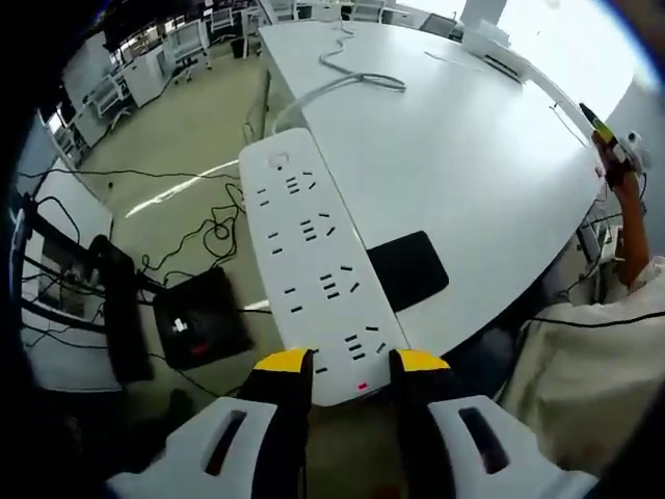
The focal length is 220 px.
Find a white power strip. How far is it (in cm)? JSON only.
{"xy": [328, 301], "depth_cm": 13.3}
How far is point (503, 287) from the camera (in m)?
0.17
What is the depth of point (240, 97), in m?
1.40
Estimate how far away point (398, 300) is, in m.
0.15
